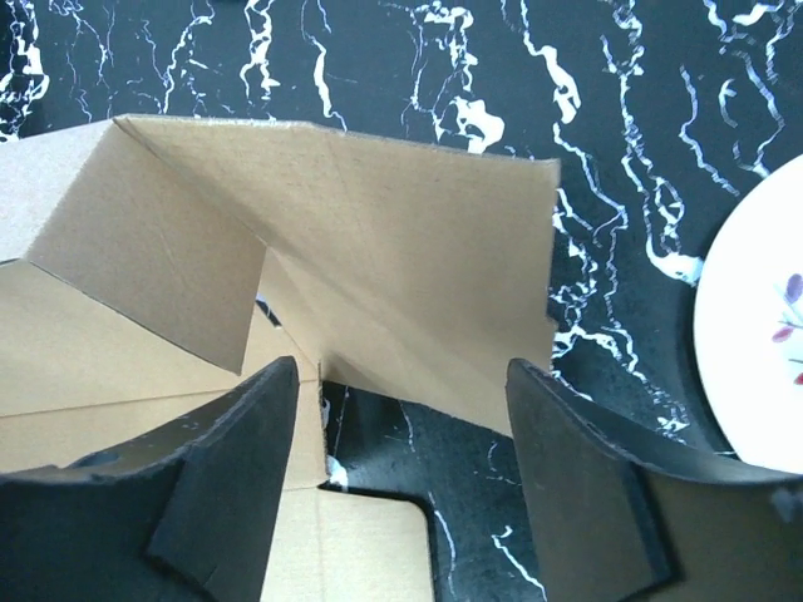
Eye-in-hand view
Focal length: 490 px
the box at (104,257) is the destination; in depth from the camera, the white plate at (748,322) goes closer
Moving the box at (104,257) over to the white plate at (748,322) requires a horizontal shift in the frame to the right.
